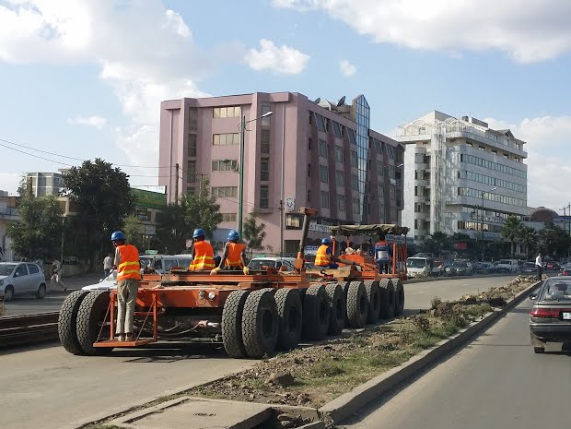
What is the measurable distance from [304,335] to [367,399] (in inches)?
230

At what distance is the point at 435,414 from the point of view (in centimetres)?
765

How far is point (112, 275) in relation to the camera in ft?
72.2

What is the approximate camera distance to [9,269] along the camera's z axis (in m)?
28.0

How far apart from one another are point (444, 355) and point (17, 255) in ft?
104

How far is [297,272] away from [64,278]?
112 feet

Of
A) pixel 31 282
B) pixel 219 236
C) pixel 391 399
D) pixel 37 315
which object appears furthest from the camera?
pixel 219 236

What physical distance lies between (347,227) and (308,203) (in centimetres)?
5122

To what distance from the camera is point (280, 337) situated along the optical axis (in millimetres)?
12319

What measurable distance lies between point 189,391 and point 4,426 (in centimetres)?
189

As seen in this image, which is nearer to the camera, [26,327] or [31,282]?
[26,327]

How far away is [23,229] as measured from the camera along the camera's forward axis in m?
38.4

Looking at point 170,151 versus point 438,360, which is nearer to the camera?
point 438,360

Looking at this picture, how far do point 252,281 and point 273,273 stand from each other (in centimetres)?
126

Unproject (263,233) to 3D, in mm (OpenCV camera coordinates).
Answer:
(-1676, 1509, 57792)

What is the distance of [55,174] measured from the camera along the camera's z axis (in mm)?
78108

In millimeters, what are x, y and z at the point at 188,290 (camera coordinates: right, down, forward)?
(-1553, 1209, 11913)

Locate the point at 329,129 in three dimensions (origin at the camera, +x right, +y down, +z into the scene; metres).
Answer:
(4.58, -8.84, 77.42)

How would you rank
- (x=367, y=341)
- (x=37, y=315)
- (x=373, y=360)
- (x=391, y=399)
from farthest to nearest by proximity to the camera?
(x=37, y=315), (x=367, y=341), (x=373, y=360), (x=391, y=399)

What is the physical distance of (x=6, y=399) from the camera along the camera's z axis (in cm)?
842

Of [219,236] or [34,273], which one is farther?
[219,236]

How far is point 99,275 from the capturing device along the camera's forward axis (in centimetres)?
4734

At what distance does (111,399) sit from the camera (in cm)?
835
